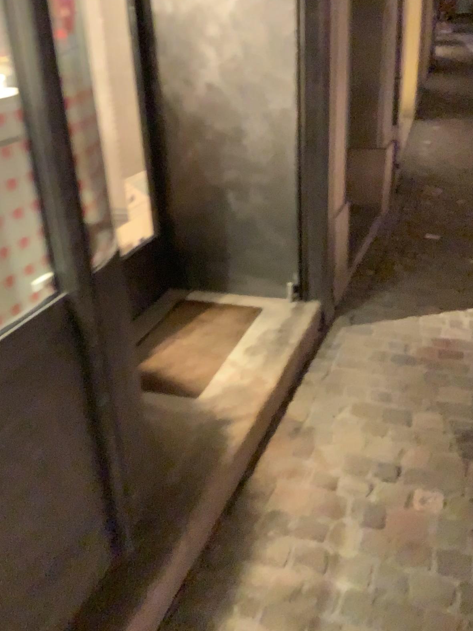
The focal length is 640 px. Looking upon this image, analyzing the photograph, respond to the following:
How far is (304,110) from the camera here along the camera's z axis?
2.48 meters

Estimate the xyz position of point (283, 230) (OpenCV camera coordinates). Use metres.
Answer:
(0.20, -0.36, 2.70)

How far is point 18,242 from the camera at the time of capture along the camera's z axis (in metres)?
1.44

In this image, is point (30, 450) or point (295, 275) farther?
point (295, 275)

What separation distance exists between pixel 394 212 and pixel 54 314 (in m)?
3.56

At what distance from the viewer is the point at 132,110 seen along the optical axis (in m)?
2.66

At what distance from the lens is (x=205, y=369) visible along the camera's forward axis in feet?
7.69

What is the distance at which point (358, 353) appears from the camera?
8.68 feet

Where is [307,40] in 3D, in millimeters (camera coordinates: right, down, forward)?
(266, -1031, 2378)

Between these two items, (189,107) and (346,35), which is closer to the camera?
(189,107)

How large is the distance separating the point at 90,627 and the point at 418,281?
2.42 metres

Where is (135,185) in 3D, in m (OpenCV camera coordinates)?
(-0.44, -0.56, 2.78)

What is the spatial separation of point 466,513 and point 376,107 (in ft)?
9.65

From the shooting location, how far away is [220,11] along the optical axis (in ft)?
7.81

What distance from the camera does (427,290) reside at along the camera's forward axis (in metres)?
3.20

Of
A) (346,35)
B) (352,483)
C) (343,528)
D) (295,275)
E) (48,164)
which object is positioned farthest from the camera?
(346,35)

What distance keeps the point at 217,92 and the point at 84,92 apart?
53cm

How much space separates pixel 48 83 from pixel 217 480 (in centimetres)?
115

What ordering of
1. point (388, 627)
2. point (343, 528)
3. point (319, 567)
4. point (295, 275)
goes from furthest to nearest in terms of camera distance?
point (295, 275), point (343, 528), point (319, 567), point (388, 627)

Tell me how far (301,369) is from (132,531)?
1083 millimetres

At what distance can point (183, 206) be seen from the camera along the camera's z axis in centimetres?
280

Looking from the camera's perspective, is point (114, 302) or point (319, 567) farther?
point (319, 567)

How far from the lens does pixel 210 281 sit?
292 centimetres
